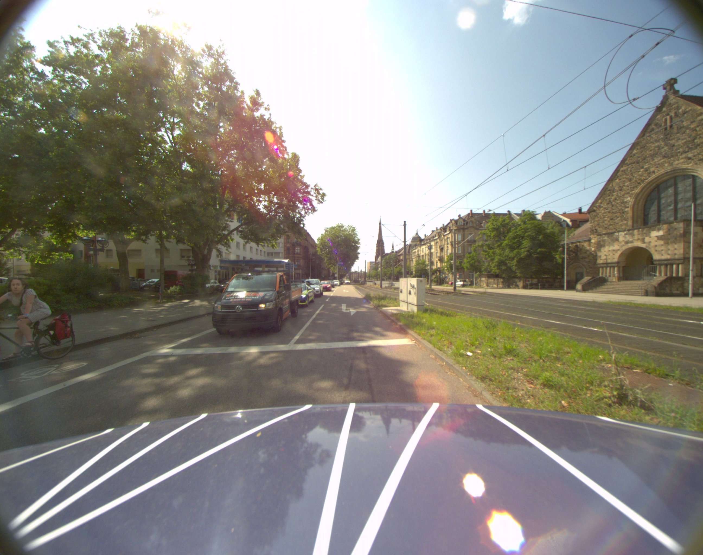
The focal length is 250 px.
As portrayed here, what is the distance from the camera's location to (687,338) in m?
6.46

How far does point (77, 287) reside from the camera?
10.9 meters

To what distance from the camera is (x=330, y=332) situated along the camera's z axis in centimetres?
794

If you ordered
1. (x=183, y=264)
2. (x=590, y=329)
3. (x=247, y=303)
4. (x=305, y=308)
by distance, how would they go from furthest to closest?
1. (x=183, y=264)
2. (x=305, y=308)
3. (x=590, y=329)
4. (x=247, y=303)

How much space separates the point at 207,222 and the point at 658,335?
20.8 metres

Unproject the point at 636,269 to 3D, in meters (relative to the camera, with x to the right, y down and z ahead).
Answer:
(32.10, -1.24, 27.92)

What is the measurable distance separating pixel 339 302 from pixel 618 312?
48.4ft

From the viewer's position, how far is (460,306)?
549 inches

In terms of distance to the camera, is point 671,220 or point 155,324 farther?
point 671,220

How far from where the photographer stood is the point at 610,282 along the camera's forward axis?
27.6m

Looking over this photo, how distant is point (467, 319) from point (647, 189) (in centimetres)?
3648

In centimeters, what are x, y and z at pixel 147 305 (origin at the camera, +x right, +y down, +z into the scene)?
(-1231, 154, 1482)

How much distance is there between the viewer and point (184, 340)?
7.43 metres

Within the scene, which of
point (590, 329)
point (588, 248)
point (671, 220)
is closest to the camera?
point (590, 329)

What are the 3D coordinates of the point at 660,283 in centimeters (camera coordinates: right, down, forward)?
(2742, 26, 2199)

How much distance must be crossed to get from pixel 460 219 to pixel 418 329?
240 feet

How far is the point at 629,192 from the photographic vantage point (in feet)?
95.5

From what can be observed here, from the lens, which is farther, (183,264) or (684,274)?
(183,264)

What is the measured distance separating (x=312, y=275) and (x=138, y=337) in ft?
215

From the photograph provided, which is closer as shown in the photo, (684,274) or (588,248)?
(684,274)

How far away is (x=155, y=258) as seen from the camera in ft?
134

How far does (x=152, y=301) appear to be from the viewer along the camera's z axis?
16.8 meters

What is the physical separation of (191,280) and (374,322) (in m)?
18.1
